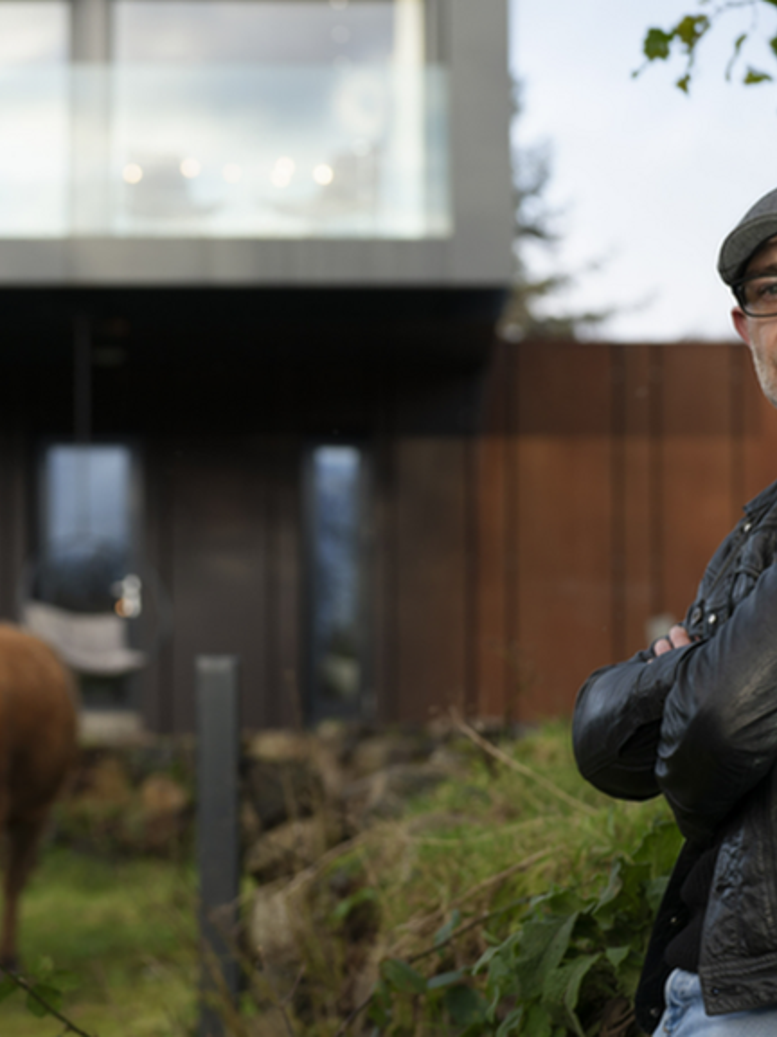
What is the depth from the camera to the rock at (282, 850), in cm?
489.1
